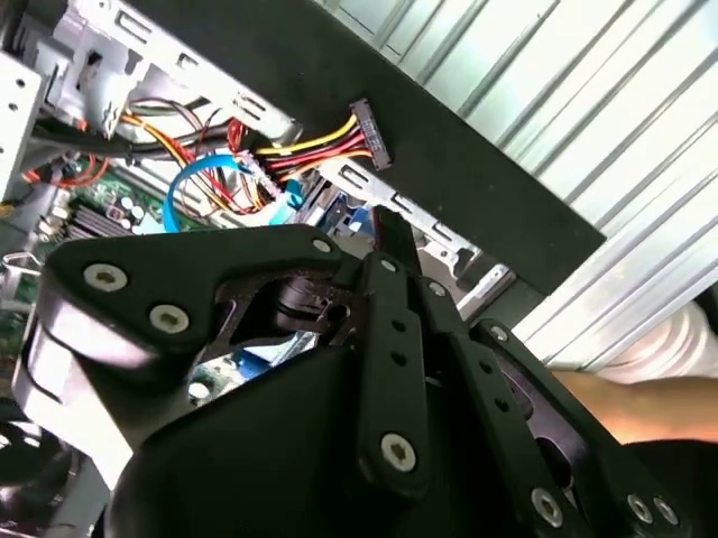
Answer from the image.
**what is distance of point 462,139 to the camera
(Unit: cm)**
16.5 centimeters

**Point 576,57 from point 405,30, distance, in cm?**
12.3 centimeters

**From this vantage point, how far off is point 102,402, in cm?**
6.6 centimeters

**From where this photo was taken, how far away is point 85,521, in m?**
0.364 meters

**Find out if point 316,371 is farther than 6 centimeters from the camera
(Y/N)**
Y

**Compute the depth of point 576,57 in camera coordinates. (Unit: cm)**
31.0 centimeters

